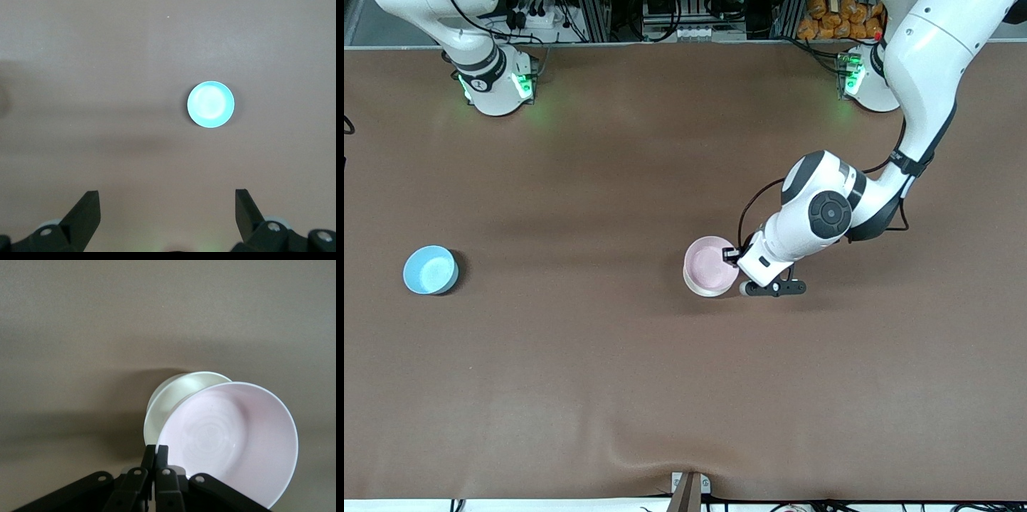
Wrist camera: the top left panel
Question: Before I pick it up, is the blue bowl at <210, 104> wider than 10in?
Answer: No.

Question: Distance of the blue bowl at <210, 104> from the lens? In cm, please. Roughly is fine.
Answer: The blue bowl at <210, 104> sits about 60cm away.

